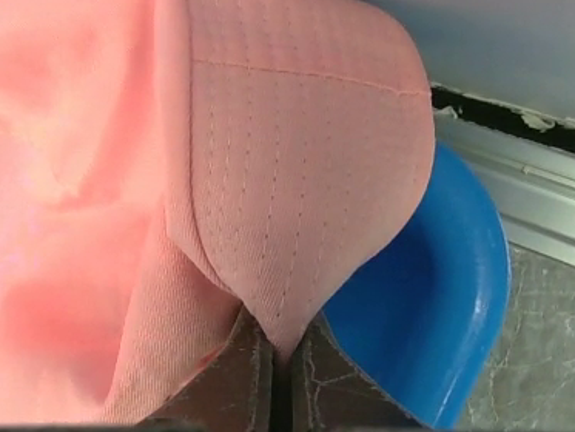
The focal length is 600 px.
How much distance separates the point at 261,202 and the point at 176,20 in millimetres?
48

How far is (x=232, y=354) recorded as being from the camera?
0.342ft

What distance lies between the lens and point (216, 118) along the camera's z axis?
137mm

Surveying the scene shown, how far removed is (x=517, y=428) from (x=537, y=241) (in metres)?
0.084

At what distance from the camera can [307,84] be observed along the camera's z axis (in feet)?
0.478

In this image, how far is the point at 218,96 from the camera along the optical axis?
13.9 cm

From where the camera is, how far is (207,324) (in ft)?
0.435

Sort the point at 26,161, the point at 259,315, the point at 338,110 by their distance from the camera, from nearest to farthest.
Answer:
1. the point at 259,315
2. the point at 338,110
3. the point at 26,161

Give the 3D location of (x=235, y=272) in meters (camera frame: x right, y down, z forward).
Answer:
(-0.011, 0.012, 0.126)

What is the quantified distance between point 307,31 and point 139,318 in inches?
3.18

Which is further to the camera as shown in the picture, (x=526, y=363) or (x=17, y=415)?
(x=526, y=363)

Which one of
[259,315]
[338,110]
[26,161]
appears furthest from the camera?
[26,161]

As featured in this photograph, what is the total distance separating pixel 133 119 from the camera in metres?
0.157

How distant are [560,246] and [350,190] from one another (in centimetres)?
16.1

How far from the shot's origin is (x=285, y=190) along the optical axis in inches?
5.28

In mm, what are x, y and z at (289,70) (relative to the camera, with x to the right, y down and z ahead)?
(0, -35, 146)

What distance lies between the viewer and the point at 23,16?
6.11 inches

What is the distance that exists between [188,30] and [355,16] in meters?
0.045

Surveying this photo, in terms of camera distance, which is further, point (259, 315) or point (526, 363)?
point (526, 363)

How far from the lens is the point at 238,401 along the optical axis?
8.3 cm

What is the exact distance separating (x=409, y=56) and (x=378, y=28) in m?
0.011

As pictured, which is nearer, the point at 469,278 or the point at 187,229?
the point at 187,229

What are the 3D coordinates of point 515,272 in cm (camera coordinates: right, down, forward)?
(10.2, 2.5, 26.6)
